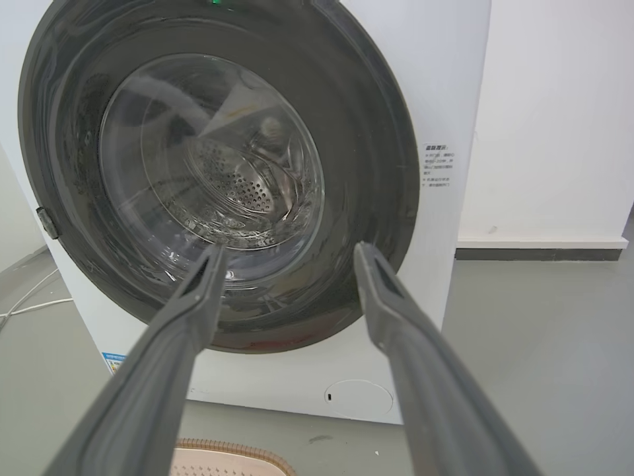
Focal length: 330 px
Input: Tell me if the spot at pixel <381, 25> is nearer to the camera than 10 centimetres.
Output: No.
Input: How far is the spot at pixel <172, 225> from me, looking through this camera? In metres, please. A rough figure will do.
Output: 0.50 metres.
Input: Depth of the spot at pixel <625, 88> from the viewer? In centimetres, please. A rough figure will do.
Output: 84 centimetres.
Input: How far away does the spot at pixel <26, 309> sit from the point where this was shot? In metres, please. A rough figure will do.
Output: 1.00 metres.
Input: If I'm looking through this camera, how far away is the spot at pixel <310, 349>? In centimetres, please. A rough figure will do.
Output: 53 centimetres.
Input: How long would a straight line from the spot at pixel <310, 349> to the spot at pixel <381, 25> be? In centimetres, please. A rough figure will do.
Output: 45 centimetres.
